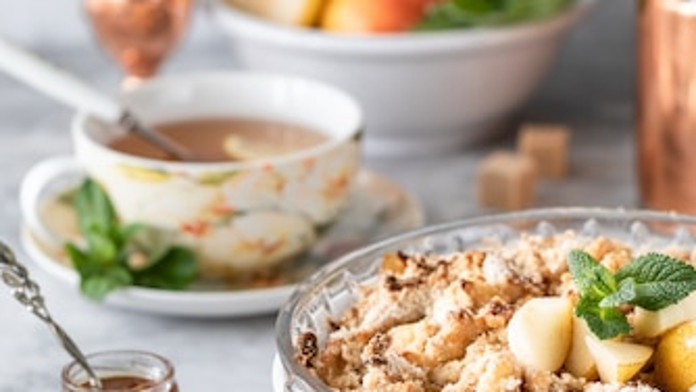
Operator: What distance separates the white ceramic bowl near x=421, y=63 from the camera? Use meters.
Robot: Around 1.393 m.
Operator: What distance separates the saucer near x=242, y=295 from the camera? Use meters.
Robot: Around 1.237 m.
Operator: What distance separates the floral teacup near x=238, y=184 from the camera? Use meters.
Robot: Around 1.241 m.
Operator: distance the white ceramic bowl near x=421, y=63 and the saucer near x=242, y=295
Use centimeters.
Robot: Around 19.6 cm.
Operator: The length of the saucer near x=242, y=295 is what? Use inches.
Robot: Around 6.4 in.
